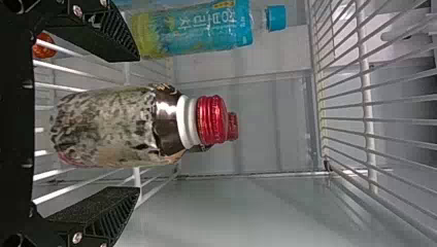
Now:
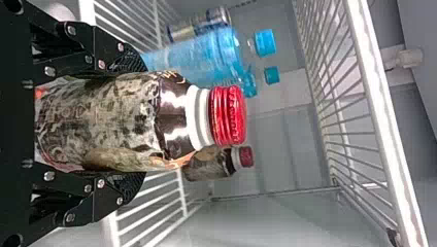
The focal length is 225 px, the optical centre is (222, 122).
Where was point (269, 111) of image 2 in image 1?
[258, 75]
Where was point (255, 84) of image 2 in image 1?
[251, 27]
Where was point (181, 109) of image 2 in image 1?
moved
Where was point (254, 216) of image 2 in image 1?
[232, 204]
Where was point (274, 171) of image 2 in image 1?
[255, 148]
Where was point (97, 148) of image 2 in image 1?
moved
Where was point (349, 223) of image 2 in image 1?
[367, 225]
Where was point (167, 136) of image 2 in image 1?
moved
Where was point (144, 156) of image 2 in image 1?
moved
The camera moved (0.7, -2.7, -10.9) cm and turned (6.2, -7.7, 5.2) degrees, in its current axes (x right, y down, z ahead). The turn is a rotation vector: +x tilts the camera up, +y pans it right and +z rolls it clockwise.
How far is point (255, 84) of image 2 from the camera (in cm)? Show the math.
Match in image 1: (251, 27)
Lens distortion: small
Without the rotation = (251, 27) rotated by (-6.2, 7.7, -5.2) degrees = (273, 49)
Shift in y = 49 - 84 = -35 px
Pixels from centre = 49 - 122 = -73 px
Depth = (focal length * move down - pixels from centre * move ahead) / shift = (225 * (-2.7) - (-73) * (-10.9)) / (-35) = (-607.5 - 795.7) / (-35) = -1403.2 / (-35) = 40.1 cm
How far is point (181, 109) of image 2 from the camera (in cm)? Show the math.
Match in image 1: it moved, so can't triangulate
Depth by eye ≈ 13.3 cm
